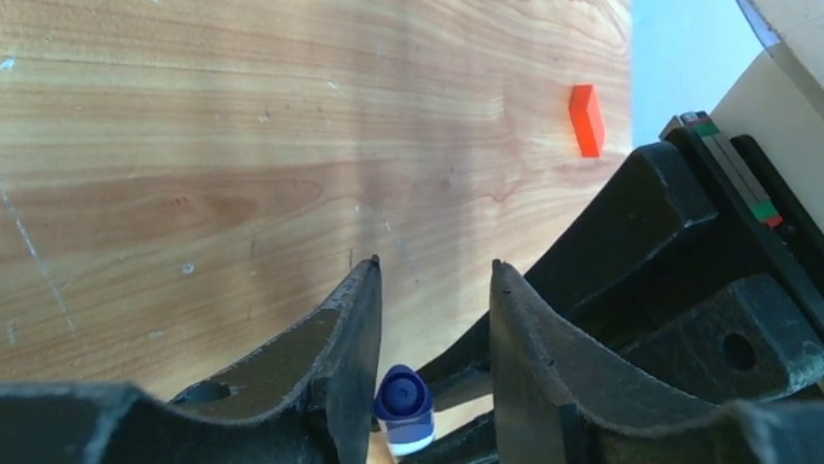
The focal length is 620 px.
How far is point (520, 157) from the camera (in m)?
0.338
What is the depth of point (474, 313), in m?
0.289
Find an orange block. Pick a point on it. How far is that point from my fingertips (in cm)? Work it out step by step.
Where the fingertips would meet: pixel (436, 276), depth: about 14.9 cm
Orange block: pixel (584, 98), depth: about 42.2 cm
Forward = object depth - fingertip depth = 42.2 - 14.9 = 27.3 cm
Right of the fingertips: about 9.8 cm
Down from the fingertips: about -8.9 cm
Distance = sqrt(forward^2 + right^2 + down^2) = sqrt(27.3^2 + 9.8^2 + (-8.9)^2) = 30.3 cm
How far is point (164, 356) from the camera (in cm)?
13.9
